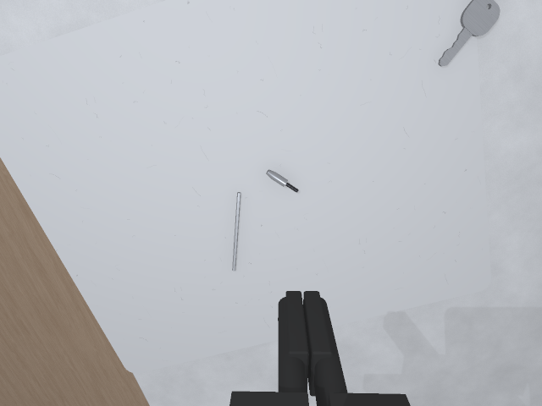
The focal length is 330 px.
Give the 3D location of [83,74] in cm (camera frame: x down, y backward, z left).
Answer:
(-10.6, -27.6, 15.5)

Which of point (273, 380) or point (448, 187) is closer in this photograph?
point (448, 187)

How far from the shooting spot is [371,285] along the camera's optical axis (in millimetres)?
354

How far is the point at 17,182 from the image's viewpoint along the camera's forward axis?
0.307 m

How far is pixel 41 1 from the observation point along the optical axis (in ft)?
0.844

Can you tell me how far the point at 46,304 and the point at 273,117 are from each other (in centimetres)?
149.0

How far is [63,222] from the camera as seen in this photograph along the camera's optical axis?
0.322m

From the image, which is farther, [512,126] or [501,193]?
[501,193]

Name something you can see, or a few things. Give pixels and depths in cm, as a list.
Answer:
- key (472, 25): 26.5 cm
- plug (280, 179): 30.3 cm

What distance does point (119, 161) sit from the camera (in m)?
0.302

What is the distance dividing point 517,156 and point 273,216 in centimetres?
23.3

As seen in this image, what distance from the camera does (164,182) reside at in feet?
1.016

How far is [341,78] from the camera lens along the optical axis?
0.919 ft

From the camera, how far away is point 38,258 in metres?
1.282

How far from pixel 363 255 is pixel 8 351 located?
174.6cm

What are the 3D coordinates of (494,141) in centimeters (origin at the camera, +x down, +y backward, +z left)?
(-5.6, -30.3, -20.3)

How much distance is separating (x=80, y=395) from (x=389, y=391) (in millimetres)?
1659

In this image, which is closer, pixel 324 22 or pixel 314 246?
pixel 324 22
